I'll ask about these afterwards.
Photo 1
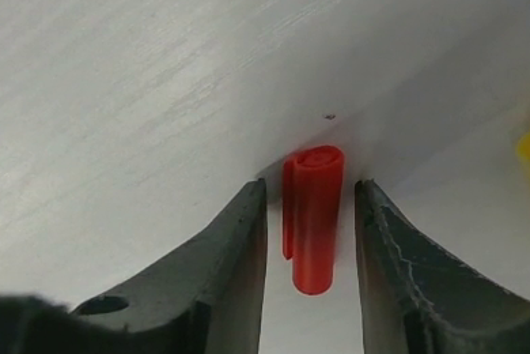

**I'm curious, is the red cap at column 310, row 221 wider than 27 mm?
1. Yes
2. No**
2. No

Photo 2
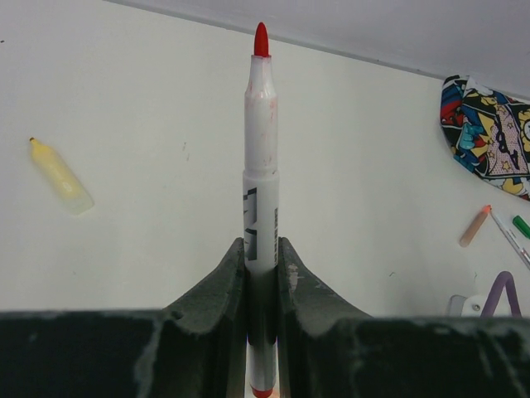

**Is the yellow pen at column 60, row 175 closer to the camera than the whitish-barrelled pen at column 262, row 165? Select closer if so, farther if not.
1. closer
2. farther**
2. farther

